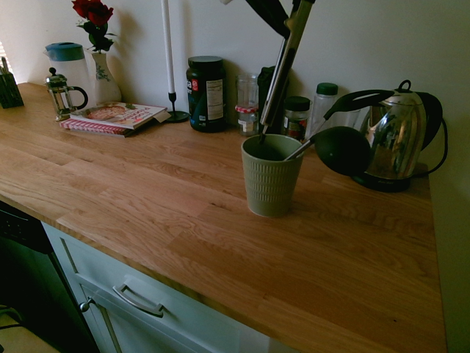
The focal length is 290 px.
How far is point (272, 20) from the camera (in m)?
0.466
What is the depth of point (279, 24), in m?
0.465
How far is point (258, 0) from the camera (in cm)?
44.2
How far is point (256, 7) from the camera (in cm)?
46.6
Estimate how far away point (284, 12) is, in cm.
46.0
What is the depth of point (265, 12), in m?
0.458
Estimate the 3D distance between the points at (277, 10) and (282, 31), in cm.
3.3
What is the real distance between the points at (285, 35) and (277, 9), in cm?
4.1
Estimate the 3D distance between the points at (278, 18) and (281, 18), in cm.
0.6
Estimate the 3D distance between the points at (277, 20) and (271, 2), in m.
0.028
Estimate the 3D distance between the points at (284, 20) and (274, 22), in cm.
1.7
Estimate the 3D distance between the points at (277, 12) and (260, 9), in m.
0.030
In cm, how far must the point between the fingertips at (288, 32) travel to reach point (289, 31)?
0.8
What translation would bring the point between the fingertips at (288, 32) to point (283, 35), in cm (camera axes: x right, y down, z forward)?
-1.0, 0.6, -0.2
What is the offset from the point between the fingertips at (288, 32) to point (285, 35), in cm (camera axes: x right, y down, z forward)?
-0.7, 0.8, -0.7
